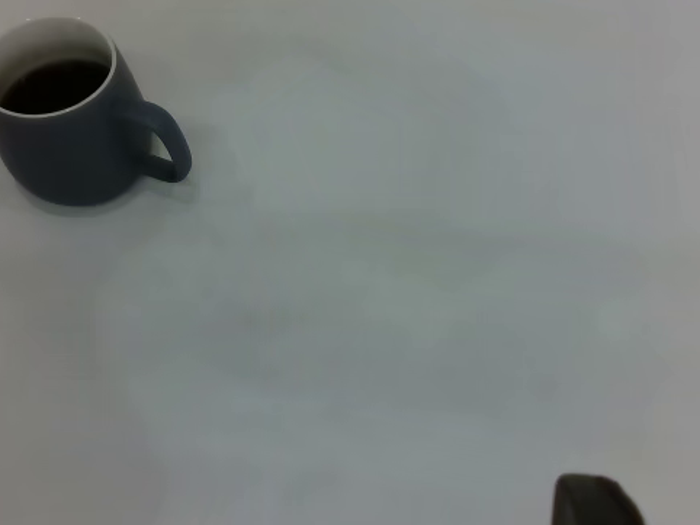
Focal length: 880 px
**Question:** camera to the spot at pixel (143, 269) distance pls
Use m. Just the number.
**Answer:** 0.556

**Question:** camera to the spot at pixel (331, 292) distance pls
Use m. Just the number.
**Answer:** 0.553

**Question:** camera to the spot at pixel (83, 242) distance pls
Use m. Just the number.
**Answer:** 0.565

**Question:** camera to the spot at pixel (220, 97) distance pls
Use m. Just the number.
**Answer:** 0.636

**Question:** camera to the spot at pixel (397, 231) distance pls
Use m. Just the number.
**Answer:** 0.580

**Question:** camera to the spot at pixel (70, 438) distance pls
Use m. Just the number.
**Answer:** 0.493

